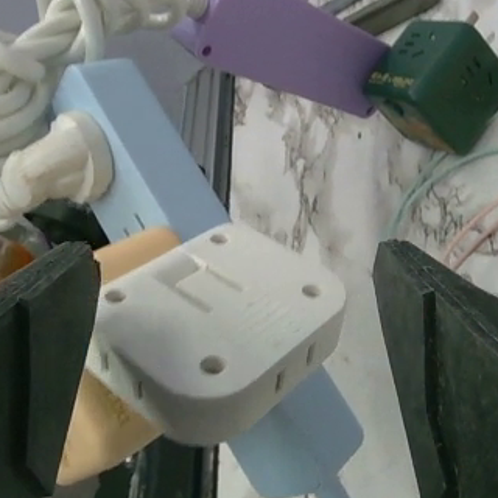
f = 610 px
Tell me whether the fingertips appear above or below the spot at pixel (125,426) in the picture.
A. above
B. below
A.
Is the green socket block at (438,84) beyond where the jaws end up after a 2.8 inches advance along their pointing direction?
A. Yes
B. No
A.
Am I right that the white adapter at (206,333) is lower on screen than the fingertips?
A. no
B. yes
B.
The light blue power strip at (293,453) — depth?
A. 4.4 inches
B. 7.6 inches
B.
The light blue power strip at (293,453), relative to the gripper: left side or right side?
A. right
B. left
A.
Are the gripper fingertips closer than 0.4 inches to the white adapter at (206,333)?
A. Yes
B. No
B.
